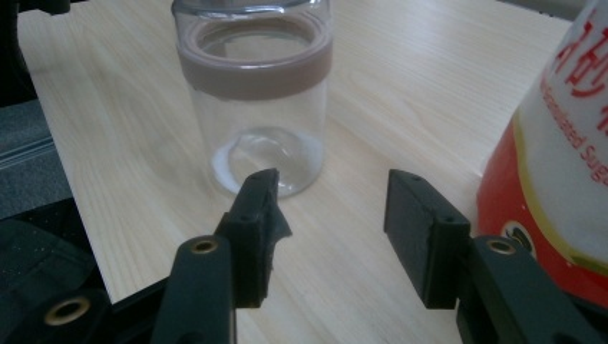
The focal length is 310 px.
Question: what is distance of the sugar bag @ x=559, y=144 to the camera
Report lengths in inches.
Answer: 4.4

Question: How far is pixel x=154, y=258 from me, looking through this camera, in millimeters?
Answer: 170

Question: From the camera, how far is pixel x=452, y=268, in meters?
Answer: 0.073

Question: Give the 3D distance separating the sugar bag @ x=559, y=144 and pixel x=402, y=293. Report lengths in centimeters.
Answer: 9.7

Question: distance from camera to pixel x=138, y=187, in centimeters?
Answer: 20.6

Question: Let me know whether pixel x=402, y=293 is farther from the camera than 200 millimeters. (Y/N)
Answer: N

